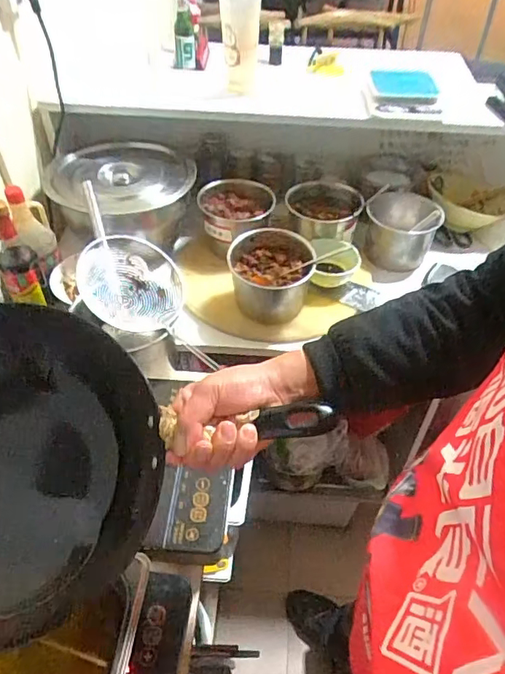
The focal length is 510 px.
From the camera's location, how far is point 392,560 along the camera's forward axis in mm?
340

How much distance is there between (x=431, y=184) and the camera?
3.834ft

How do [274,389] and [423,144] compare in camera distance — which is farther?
[423,144]

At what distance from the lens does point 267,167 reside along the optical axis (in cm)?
124.0

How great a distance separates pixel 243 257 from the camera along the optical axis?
95.8cm

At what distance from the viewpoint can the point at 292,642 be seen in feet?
3.79

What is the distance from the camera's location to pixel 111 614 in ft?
1.64

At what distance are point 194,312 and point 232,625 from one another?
771mm

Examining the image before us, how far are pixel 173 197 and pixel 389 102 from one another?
43.6 centimetres

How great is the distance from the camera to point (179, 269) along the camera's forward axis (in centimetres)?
104.6

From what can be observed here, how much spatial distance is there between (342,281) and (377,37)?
2.00 m

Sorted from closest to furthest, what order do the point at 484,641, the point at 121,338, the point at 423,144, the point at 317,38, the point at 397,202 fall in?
the point at 484,641 < the point at 121,338 < the point at 397,202 < the point at 423,144 < the point at 317,38

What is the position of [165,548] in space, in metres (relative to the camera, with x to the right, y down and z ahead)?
(-0.108, 0.262, 0.606)

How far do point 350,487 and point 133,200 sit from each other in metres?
0.78

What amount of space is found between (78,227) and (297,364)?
27.08 inches

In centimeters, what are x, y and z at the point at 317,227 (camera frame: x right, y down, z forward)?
(12.5, -20.4, 101.6)

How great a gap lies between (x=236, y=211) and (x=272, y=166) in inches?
8.51

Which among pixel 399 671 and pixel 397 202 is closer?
pixel 399 671

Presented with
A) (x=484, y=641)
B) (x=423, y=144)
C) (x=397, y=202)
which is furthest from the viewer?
(x=423, y=144)

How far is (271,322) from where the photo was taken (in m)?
0.97

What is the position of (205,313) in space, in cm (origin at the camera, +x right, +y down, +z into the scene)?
(-8.8, -4.1, 98.8)

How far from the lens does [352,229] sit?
1025 mm

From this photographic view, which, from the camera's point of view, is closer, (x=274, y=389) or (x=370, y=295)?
(x=274, y=389)
